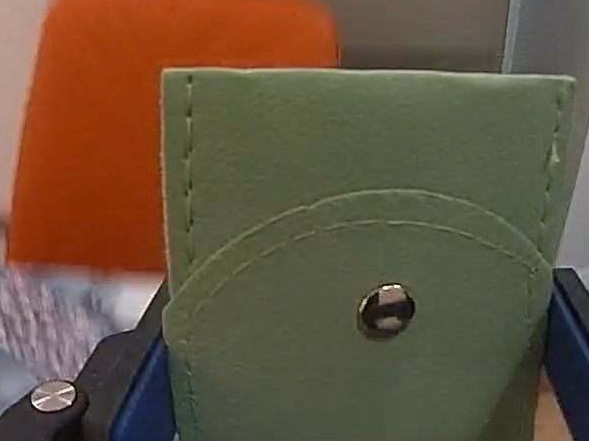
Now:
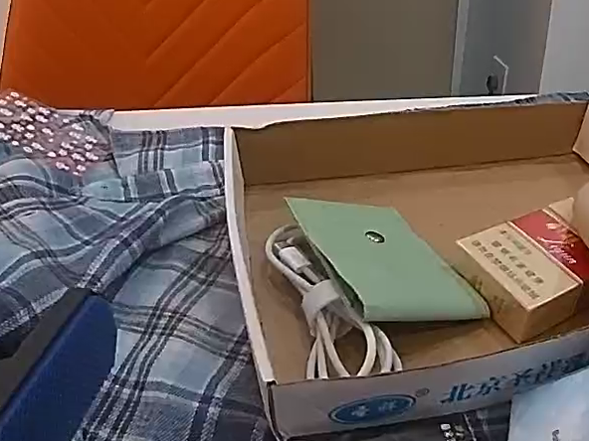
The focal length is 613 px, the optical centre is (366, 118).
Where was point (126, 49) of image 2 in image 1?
[142, 179]
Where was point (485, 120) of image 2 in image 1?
hidden
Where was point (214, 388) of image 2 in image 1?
out of view
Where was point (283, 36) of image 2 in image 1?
hidden
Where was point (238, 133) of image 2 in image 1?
hidden
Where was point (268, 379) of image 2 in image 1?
out of view
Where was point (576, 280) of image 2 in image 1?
out of view
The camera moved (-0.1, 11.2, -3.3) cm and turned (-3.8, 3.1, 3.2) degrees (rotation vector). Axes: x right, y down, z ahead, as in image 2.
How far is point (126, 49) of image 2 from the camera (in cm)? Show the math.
In image 1: (142, 179)
Lens distortion: too large to triangulate
Depth by eye ≈ 62.4 cm
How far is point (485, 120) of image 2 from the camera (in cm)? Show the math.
In image 1: hidden, so can't triangulate
Depth by eye ≈ 38.0 cm
